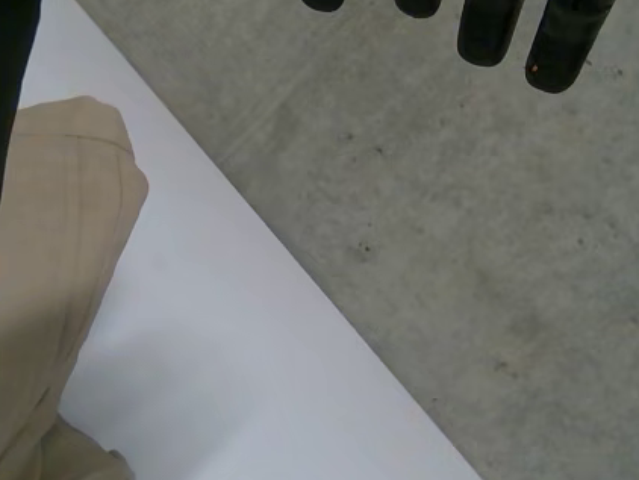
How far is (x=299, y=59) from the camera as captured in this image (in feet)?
2.354

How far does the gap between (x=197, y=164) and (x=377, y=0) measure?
0.286m

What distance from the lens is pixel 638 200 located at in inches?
24.63

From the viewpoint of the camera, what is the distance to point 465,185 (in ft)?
2.222

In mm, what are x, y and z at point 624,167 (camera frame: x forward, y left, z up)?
(626, -317, 76)

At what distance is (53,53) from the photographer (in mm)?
672

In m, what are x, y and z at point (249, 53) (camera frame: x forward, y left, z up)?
(0.736, 0.088, 0.233)

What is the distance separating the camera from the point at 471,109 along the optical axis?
664 mm

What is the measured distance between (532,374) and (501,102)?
30.7cm

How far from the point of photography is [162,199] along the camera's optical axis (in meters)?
0.614

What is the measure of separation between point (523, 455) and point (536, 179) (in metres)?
0.317

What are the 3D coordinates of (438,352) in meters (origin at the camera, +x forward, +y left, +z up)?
(0.712, -0.140, -0.132)

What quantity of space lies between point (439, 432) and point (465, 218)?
0.836 ft

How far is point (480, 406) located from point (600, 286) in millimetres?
192

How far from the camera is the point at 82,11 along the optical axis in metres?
0.799

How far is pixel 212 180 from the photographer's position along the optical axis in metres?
0.723

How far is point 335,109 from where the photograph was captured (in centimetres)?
71.2

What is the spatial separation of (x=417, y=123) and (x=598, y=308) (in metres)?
0.282
